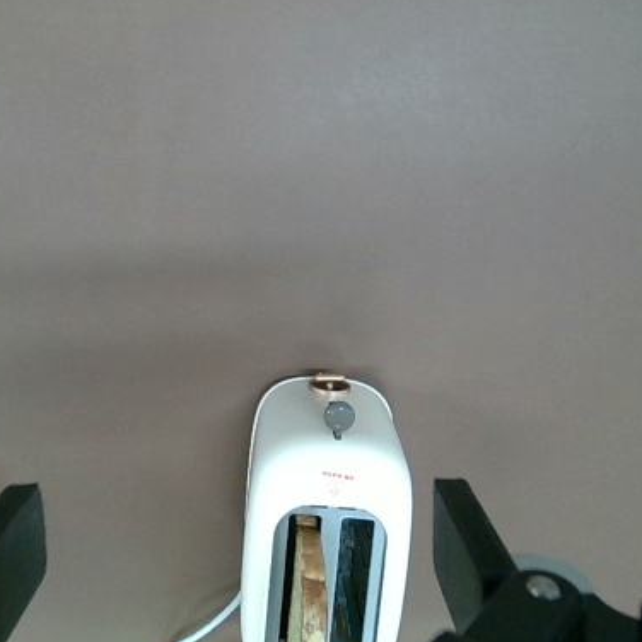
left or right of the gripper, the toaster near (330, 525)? Right.
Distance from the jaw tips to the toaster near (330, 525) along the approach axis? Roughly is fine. 34 cm.
